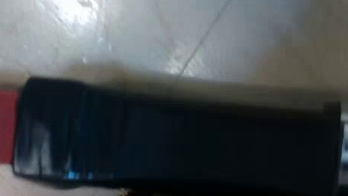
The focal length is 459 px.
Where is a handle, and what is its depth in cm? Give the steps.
Position in the image: (173, 142)
Edge pixels: (173, 193), (181, 98)
Span in pixels = sqrt((181 - 173)^2 + (193 - 98)^2) = 95 px
Actual span ≈ 2.1 cm
Depth = focal length * actual span / span in pixels = 459 * 2.1 / 95 = 10.1 cm
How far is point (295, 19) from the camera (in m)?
0.103
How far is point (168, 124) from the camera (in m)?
0.098
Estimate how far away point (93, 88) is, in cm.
10.6
